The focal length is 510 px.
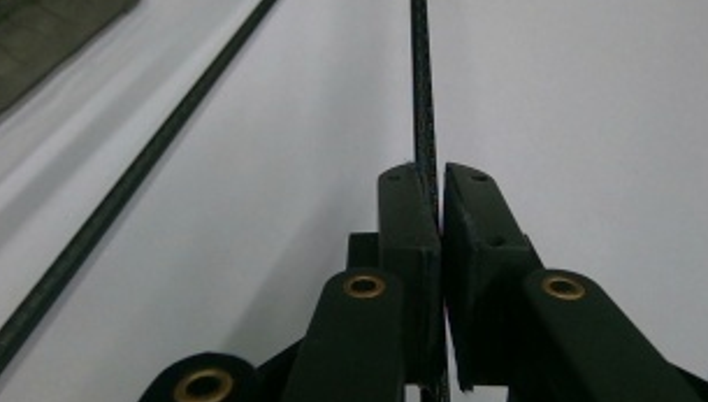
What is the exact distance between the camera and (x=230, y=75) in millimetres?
177

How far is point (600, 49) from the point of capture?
0.191 m

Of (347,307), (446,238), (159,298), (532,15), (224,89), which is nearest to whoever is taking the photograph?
(347,307)

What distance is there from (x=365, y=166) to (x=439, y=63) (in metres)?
0.053

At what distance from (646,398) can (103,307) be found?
0.436ft

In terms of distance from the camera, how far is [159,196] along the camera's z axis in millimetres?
156

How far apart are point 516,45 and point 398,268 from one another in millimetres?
144

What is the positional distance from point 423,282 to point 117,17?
162 mm

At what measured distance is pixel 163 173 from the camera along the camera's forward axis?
15.9 centimetres

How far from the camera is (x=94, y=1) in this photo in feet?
0.559

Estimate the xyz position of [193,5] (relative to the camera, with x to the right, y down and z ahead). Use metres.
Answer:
(-0.060, -0.073, 0.190)

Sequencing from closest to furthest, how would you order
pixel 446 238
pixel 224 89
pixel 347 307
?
1. pixel 347 307
2. pixel 446 238
3. pixel 224 89

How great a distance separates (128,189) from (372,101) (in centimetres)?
8.3

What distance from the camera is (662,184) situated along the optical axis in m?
0.166

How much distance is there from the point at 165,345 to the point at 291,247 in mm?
41

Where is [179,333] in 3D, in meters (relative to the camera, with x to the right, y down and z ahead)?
(-0.046, 0.035, 0.139)

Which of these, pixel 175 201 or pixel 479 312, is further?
pixel 175 201

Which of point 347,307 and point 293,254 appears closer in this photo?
point 347,307

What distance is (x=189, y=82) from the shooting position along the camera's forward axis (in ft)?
0.573

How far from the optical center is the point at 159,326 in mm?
139

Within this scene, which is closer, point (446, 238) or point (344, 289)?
point (344, 289)

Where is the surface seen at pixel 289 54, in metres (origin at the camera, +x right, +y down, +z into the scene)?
(-0.023, -0.053, 0.182)

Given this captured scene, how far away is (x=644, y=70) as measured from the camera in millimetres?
188
